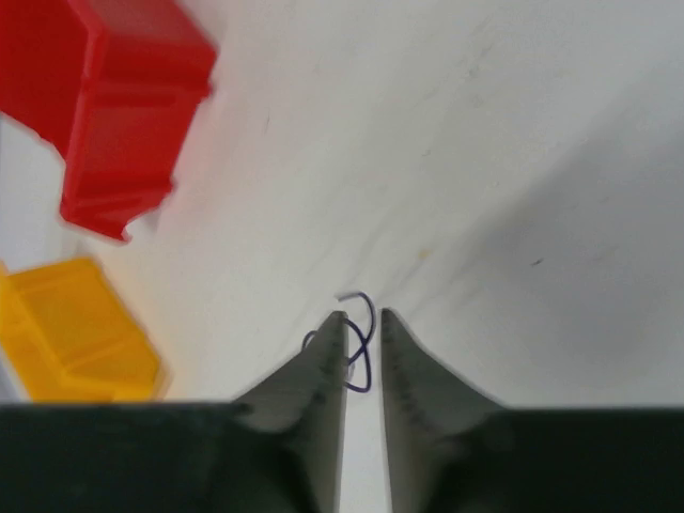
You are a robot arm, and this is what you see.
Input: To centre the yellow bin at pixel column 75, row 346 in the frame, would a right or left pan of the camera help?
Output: left
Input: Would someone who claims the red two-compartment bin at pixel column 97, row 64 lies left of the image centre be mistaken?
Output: no
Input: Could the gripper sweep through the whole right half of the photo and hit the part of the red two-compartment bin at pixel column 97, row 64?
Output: no
